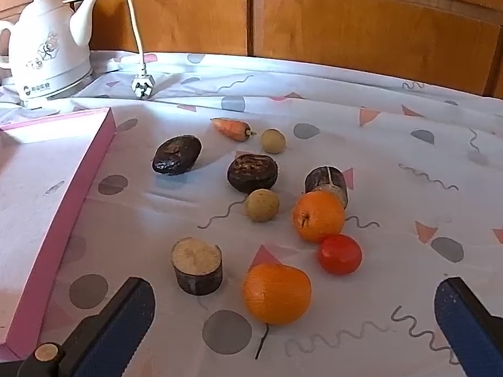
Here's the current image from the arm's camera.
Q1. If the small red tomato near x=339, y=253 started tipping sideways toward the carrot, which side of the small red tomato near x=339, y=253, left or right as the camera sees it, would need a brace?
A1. Left

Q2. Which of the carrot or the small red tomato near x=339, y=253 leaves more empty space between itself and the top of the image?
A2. The small red tomato

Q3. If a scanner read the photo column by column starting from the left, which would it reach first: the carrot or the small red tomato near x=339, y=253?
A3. The carrot

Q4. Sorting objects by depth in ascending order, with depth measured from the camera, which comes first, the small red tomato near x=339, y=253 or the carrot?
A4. The small red tomato

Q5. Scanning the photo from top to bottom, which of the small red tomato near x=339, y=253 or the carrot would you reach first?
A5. The carrot

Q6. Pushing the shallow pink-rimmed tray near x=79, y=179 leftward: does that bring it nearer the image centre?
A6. No

